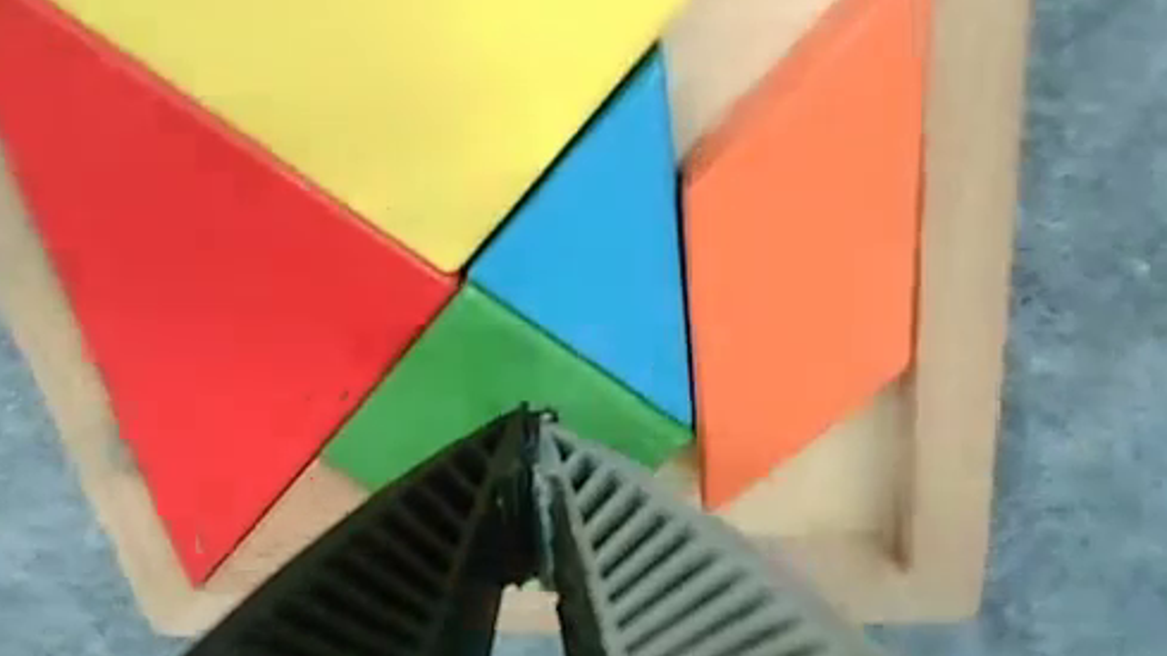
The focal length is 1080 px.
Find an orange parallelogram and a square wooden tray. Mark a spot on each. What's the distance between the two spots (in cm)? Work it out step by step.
Orange parallelogram: at (803, 239), depth ≈ 12.1 cm
Square wooden tray: at (982, 194), depth ≈ 11.8 cm
Gap across the image ≈ 1.9 cm
Depth gap = 12.1 - 11.8 = 0.3 cm
Straight-line distance = √(gap across the image² + depth gap²) = √(1.9² + 0.3²) = 1.9 cm
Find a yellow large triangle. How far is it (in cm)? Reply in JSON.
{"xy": [411, 1], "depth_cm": 10.9}
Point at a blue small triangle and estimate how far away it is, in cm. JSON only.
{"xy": [590, 263], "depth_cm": 12.3}
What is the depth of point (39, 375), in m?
0.14
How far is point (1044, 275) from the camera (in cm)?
13.0
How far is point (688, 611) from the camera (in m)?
0.09
